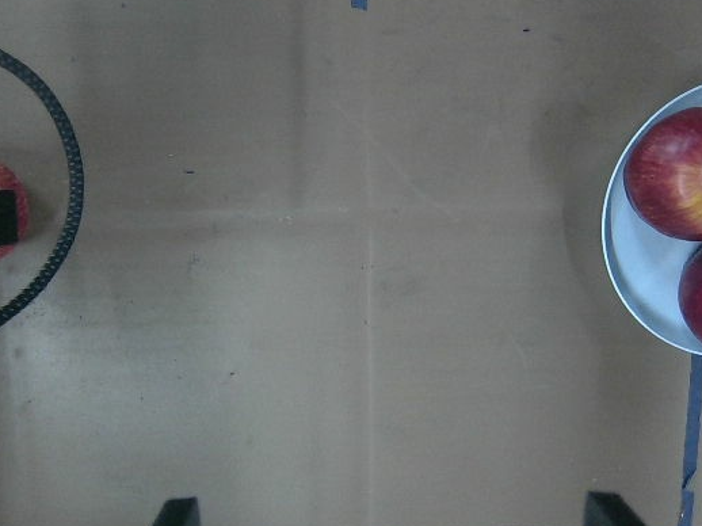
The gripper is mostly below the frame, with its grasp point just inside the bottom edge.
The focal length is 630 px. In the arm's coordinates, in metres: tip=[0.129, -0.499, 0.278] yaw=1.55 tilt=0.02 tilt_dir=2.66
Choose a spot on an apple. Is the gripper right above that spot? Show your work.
Apple: pixel (698, 171)
Spot straight below the gripper: (358, 334)
Gap right in the picture ≈ 0.191 m
Gap up in the picture ≈ 0.101 m
Picture right, in the arm's axes = (cos(yaw), sin(yaw)) = (cos(1.55), sin(1.55)) = (0.021, 1.000)
Picture up, in the arm's axes = (-sin(yaw), cos(yaw)) = (-1.000, 0.021)
Move = gap right × picture right + gap up × picture up = 0.191 × (0.021, 1.000) + 0.101 × (-1.000, 0.021) = (-0.097, 0.193) m
New position = tip + move = (0.129, -0.499) + (-0.097, 0.193) = (0.032, -0.306) m
Distance to move = √((-0.097)² + 0.193²) = 0.216 m
Lined up (within 0.02 m)? 0.216 ≥ 0.02, so no
